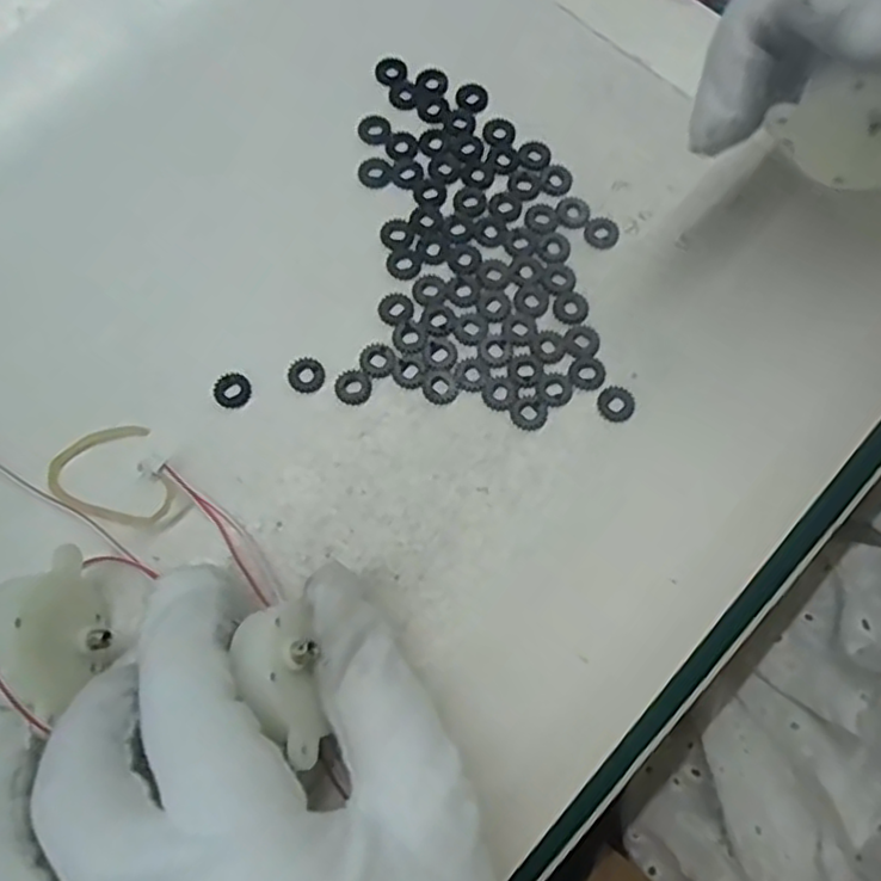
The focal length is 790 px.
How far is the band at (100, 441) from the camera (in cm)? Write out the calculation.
Edges: (48, 488), (173, 489)
Actual size ≈ 3.5 cm
Apparent size = √((173 - 48)² + (489 - 488)²) = 125 px
Distance = focal length · actual size / apparent size = 790 · 3.5 / 125 = 22.1 cm
